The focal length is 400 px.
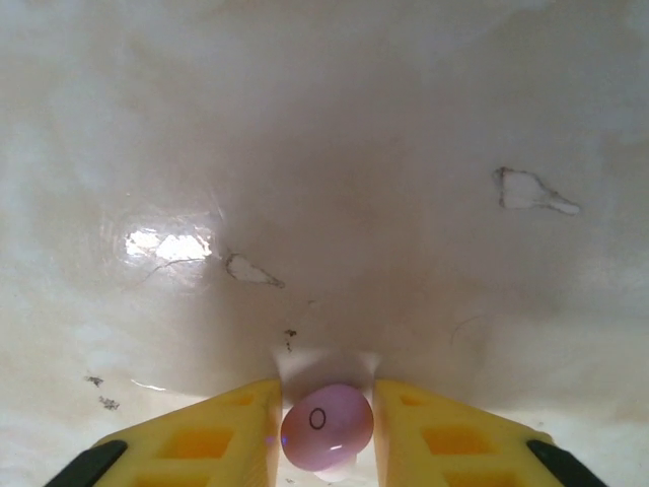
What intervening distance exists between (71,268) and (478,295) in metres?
0.08

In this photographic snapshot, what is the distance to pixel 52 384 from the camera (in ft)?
0.32

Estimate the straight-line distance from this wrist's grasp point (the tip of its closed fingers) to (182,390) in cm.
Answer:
3.5

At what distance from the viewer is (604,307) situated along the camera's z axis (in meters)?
0.08

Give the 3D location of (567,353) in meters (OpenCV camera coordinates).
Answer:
(0.051, 0.022, 0.084)

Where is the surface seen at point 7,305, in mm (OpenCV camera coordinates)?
(-69, 13, 85)

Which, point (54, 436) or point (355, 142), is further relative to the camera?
point (54, 436)

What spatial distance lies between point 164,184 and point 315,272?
3.2 centimetres

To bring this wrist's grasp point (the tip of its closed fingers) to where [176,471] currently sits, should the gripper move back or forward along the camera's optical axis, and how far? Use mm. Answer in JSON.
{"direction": "back", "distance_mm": 35}

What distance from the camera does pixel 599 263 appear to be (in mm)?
73

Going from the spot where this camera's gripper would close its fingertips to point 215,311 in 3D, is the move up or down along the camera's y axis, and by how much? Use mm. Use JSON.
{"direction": "up", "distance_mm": 22}

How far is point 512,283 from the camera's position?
0.250 ft

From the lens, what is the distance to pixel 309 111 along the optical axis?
6.3 centimetres

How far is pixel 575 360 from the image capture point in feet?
0.28

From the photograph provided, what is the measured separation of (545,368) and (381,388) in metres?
0.04

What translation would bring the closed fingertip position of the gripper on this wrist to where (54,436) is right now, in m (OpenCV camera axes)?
(-0.073, 0.015, 0.013)

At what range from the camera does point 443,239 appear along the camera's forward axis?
0.07 m

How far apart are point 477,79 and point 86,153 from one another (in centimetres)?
6.5

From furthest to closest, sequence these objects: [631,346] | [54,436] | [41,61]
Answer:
[54,436], [631,346], [41,61]

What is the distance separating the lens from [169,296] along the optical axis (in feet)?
0.27

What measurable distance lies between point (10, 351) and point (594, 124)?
127mm

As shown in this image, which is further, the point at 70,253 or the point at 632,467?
the point at 632,467

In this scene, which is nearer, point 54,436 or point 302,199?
point 302,199

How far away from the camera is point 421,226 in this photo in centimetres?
7.2

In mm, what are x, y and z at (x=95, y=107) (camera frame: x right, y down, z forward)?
(-37, -23, 65)

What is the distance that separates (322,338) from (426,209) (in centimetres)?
3.5

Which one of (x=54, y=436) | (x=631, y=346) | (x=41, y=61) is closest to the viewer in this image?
(x=41, y=61)
